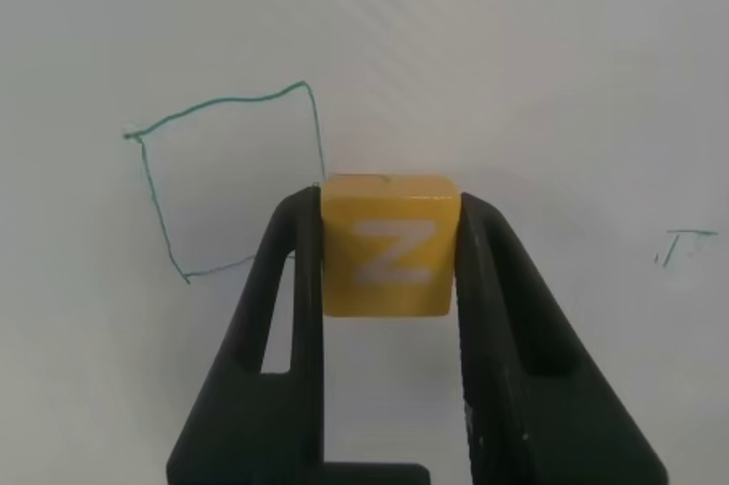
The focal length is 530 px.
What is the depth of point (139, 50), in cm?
12.8
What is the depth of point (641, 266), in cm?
16.9
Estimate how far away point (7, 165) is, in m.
0.14
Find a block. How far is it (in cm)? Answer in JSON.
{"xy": [389, 213], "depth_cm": 11.5}
